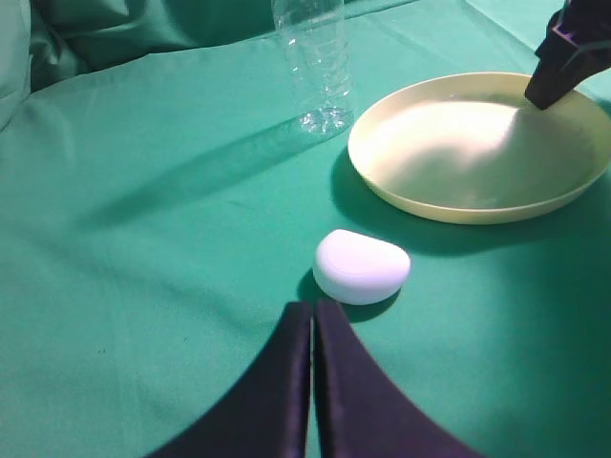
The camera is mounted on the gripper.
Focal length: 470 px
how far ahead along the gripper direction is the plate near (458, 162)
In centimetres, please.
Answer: 25.6 cm
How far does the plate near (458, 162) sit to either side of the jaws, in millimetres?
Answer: right 115 mm
